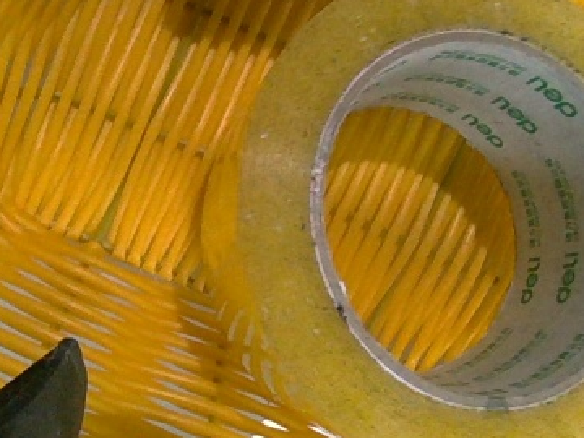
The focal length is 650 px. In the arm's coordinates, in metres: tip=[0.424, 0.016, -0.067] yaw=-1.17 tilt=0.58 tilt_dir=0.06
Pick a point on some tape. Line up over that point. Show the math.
Tape: pixel (477, 51)
Where the gripper would land: (299, 344)
Gap right in the image ≈ 0.043 m
Gap up in the image ≈ 0.064 m
Image right, in the arm's axes = (cos(yaw), sin(yaw)) = (cos(-1.17), sin(-1.17)) = (0.390, -0.921)
Image up, in the arm's axes = (-sin(yaw), cos(yaw)) = (0.921, 0.390)
Move = gap right × image right + gap up × image up = 0.043 × (0.390, -0.921) + 0.064 × (0.921, 0.390) = (0.076, -0.015) m
Target = tip + move = (0.424, 0.016) + (0.076, -0.015) = (0.500, 0.001) m
Length of the move = √(0.076² + (-0.015)²) = 0.077 m
Lined up already (within 0.02 m)? 0.077 ≥ 0.02, so no
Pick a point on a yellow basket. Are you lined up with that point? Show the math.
Yellow basket: pixel (33, 36)
Where the gripper would land: (299, 344)
Gap right in the image ≈ -0.058 m
Gap up in the image ≈ 0.071 m
Image right, in the arm's axes = (cos(yaw), sin(yaw)) = (cos(-1.17), sin(-1.17)) = (0.390, -0.921)
Image up, in the arm's axes = (-sin(yaw), cos(yaw)) = (0.921, 0.390)
Move = gap right × image right + gap up × image up = -0.058 × (0.390, -0.921) + 0.071 × (0.921, 0.390) = (0.043, 0.081) m
Target = tip + move = (0.424, 0.016) + (0.043, 0.081) = (0.467, 0.097) m
Length of the move = √(0.043² + 0.081²) = 0.092 m
Lined up (within 0.02 m)? 0.092 ≥ 0.02, so no
